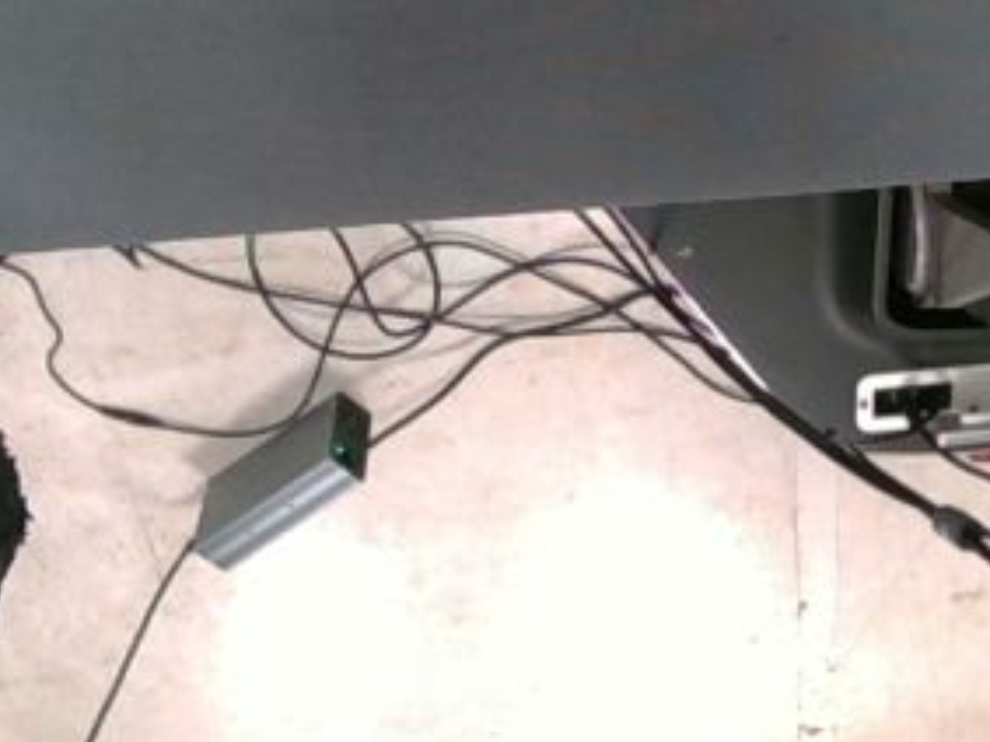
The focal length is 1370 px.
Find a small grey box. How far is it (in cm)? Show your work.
Pixel: (292, 474)
Opposite edges: (196, 538), (368, 424)
Size in pixels = √((368 − 196)² + (538 − 424)²) = 206 px
Physical size ≈ 22.7 cm
Distance = focal length × physical size / size in pixels = 1370 × 22.7 / 206 = 151.0 cm
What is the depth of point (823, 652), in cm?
167.7
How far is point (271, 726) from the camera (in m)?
1.734
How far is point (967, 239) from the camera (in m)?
0.839
